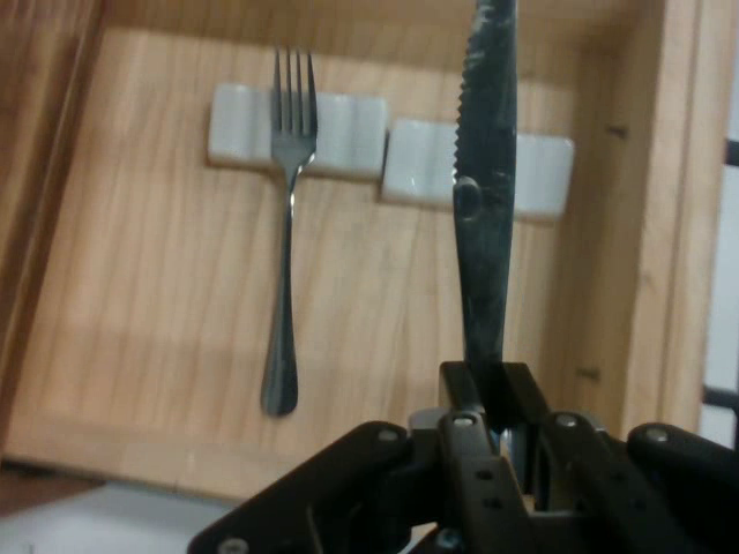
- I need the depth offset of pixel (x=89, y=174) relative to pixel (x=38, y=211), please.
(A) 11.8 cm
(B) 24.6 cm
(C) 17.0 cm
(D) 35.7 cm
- A
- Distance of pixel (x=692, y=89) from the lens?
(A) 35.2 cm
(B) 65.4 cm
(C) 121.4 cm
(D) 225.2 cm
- A
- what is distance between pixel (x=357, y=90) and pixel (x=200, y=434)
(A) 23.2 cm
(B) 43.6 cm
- A
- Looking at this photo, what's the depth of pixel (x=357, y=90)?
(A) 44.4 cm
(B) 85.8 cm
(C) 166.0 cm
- A
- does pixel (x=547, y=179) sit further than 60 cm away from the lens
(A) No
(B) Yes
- A
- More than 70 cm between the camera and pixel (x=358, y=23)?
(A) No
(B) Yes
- A
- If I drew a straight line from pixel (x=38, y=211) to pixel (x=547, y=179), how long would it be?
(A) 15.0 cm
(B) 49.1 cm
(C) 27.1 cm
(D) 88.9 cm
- C
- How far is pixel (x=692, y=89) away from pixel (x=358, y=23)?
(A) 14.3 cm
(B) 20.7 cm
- B
